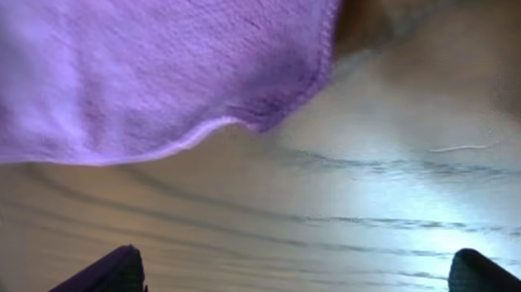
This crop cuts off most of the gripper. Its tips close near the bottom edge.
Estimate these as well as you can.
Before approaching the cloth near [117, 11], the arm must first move 7.7 cm to the left and 3.8 cm up.
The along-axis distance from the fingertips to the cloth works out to 11.8 cm.
